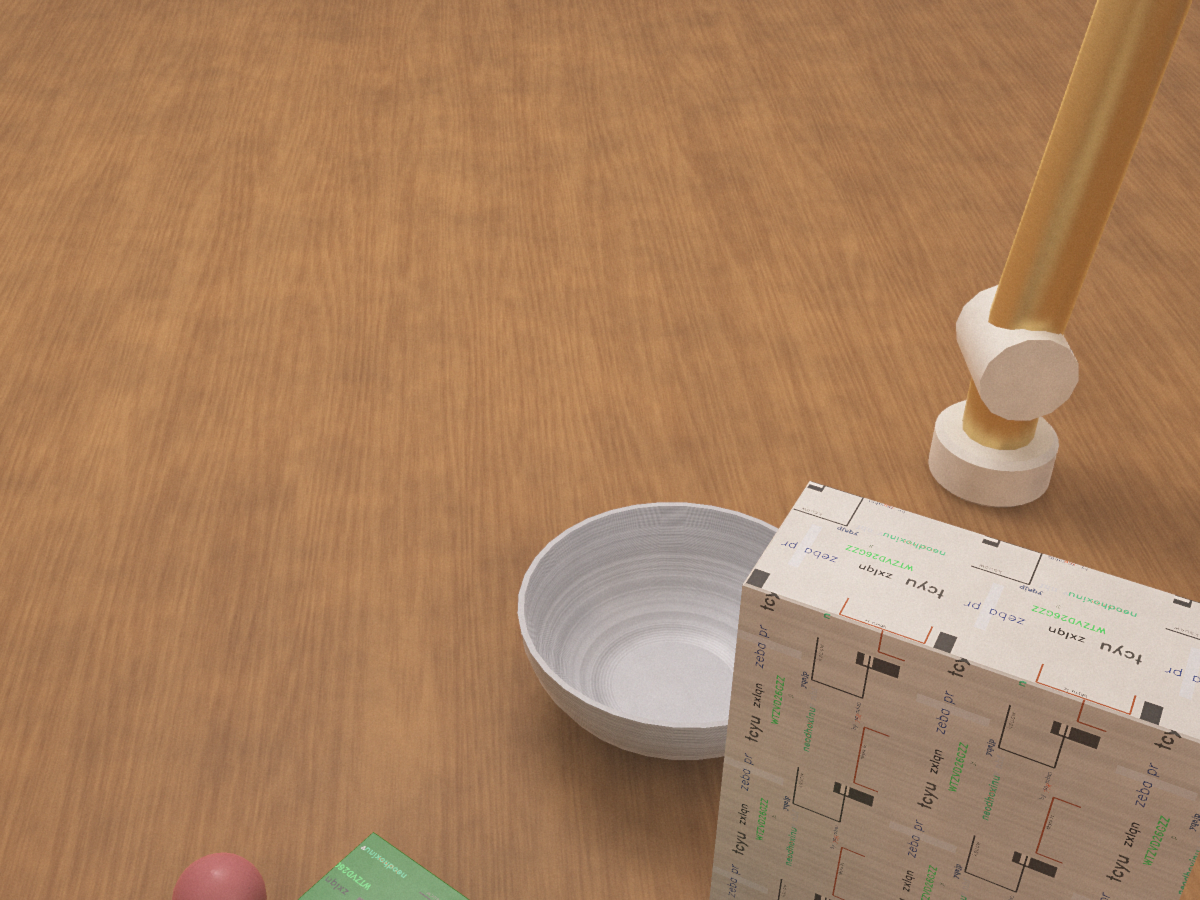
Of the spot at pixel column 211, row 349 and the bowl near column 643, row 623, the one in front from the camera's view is the bowl near column 643, row 623.
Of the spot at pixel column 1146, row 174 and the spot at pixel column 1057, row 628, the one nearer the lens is the spot at pixel column 1057, row 628.
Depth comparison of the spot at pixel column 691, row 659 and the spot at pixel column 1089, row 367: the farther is the spot at pixel column 1089, row 367.
